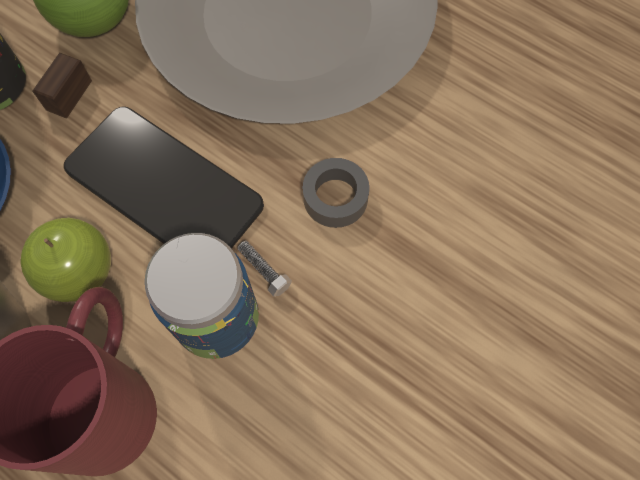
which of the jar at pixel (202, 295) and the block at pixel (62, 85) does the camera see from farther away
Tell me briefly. Farther: the block
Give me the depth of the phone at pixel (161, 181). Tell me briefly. I'd estimate 50.3 cm.
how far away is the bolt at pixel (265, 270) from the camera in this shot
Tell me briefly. It's roughly 47.2 cm from the lens.
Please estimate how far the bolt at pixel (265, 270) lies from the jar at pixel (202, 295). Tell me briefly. Just about 10.0 cm.
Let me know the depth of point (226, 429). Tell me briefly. 44.1 cm from the camera.
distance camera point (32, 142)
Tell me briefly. Its depth is about 52.6 cm.
